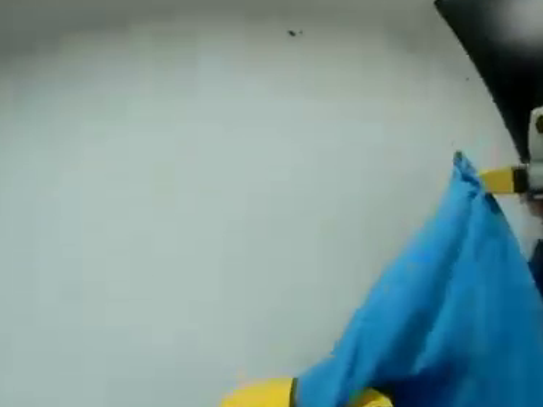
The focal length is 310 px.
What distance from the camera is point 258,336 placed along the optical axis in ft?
1.941

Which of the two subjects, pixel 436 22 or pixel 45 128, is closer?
pixel 45 128

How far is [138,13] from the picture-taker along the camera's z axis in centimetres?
103.2

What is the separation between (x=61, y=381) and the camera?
40.8cm

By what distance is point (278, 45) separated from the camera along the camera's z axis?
48.21 inches

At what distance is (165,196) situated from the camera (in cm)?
69.3

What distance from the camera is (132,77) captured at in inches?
34.07

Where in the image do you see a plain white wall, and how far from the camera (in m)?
[175, 226], 0.661 m

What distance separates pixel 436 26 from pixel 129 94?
213.3 centimetres

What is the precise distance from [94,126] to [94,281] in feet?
1.421

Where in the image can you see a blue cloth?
[449, 341]

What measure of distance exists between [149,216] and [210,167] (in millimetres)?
207

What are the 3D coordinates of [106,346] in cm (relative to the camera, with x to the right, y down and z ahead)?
(-32.5, 26.2, 48.0)

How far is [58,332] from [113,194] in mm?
332

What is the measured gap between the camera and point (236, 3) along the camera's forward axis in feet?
4.058

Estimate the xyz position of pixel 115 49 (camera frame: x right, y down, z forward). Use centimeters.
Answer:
(-57.7, -57.4, 91.7)

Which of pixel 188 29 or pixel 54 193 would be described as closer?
pixel 54 193

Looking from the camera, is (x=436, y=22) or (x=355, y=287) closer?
(x=355, y=287)

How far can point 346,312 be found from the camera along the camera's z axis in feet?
2.243
